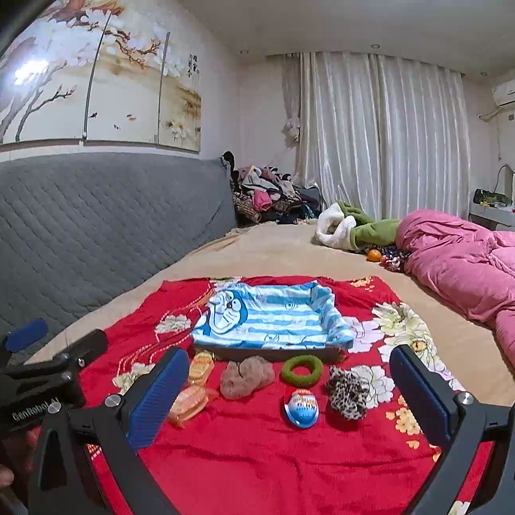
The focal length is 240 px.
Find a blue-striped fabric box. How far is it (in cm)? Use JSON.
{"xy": [268, 320], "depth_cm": 60.9}
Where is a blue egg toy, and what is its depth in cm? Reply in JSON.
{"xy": [301, 408], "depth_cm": 30.9}
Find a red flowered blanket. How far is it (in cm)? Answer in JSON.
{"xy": [277, 455], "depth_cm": 26.1}
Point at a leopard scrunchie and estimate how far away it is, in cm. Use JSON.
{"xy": [346, 392], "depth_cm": 33.8}
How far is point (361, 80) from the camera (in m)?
2.092
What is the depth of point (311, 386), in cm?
39.6
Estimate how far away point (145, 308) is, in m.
0.636
